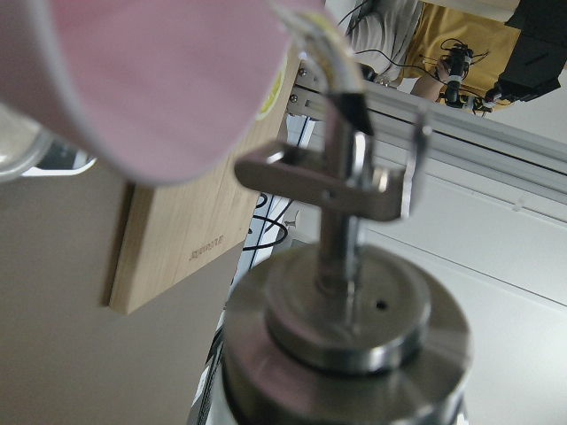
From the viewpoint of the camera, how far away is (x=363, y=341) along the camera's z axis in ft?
0.400

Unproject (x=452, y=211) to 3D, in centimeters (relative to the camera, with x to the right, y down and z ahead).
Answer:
(93.7, 0.0, 228.9)

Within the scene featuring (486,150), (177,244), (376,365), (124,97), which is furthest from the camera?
(486,150)

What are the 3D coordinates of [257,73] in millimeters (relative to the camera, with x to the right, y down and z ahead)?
(-6, -32, 95)

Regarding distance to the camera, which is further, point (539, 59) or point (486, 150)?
point (539, 59)

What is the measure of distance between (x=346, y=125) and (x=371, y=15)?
151.6 centimetres

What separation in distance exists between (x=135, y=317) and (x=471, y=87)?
1449 mm

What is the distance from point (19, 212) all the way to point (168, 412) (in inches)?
17.89

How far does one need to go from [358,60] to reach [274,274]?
4.570 ft

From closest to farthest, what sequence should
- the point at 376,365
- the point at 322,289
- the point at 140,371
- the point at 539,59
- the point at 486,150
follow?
the point at 376,365 < the point at 322,289 < the point at 140,371 < the point at 486,150 < the point at 539,59

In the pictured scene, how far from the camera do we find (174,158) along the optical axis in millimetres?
76

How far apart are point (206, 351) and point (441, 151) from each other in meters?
0.437

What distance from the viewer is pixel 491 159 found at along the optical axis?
47.1 centimetres

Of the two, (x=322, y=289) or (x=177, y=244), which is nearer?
(x=322, y=289)

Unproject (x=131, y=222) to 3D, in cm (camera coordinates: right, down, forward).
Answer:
(-10.7, 0.8, 28.7)

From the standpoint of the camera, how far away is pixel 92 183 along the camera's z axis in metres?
0.240

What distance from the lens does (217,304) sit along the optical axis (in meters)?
0.582

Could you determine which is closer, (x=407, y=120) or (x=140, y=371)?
(x=140, y=371)

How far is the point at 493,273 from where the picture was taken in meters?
2.267

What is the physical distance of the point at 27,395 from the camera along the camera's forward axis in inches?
10.13

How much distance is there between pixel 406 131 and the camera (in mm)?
489

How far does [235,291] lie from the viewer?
0.162 m

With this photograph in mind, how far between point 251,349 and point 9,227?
0.142 meters
